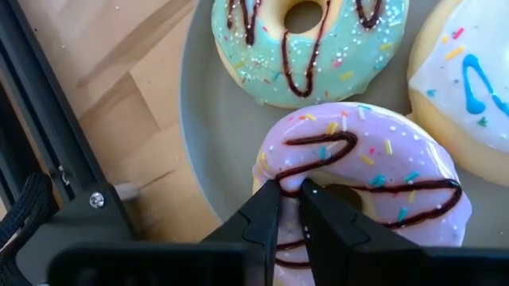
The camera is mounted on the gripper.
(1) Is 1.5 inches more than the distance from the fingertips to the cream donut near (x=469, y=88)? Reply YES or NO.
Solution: NO
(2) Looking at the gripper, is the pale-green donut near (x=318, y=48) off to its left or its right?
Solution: right
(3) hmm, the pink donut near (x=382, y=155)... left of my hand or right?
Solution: right
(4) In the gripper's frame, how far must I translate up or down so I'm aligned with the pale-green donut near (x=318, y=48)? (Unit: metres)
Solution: up: 0.057 metres
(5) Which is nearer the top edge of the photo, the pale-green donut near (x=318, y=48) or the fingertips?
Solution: the pale-green donut near (x=318, y=48)
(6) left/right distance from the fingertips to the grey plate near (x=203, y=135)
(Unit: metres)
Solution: left: 0.042 metres
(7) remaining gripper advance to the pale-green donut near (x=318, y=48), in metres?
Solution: approximately 0.008 metres
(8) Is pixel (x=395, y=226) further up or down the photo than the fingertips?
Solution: down
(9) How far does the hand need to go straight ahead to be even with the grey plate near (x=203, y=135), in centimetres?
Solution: approximately 4.7 centimetres
